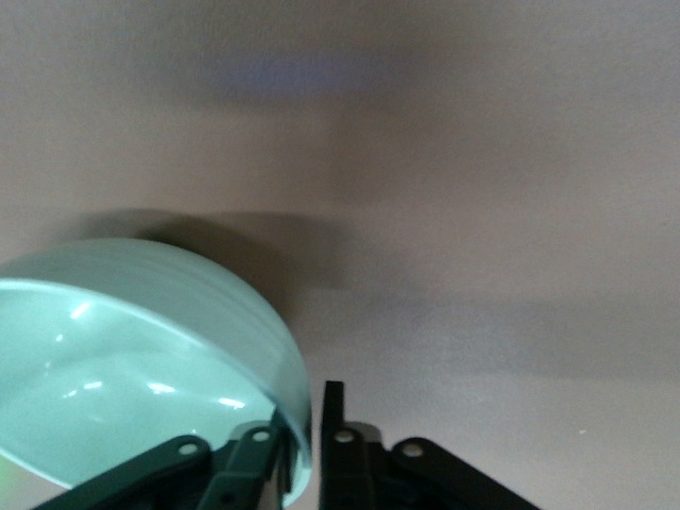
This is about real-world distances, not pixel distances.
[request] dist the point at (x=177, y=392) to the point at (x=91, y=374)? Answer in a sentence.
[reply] The vector from the point at (x=177, y=392) to the point at (x=91, y=374) has a length of 37 mm.
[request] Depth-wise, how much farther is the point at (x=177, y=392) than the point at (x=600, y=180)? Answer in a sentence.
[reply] Relative to the camera, the point at (x=177, y=392) is deeper than the point at (x=600, y=180) by 67 mm.
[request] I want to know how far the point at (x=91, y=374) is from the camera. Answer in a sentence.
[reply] From the viewpoint of this photo, the point at (x=91, y=374) is 172 mm away.
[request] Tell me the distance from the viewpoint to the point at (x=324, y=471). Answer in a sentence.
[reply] As far as I can tell, the point at (x=324, y=471) is 99 mm from the camera.
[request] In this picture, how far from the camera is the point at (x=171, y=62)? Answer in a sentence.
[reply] The estimated depth of the point at (x=171, y=62) from the camera is 119 mm.
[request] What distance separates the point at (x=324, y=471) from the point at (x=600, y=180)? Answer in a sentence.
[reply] From the point at (x=324, y=471) to the point at (x=600, y=180) it is 113 mm.
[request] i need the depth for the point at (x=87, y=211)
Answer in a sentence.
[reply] The range from the camera to the point at (x=87, y=211) is 157 mm.
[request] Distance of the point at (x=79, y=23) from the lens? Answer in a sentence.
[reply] From the viewpoint of this photo, the point at (x=79, y=23) is 117 mm away.
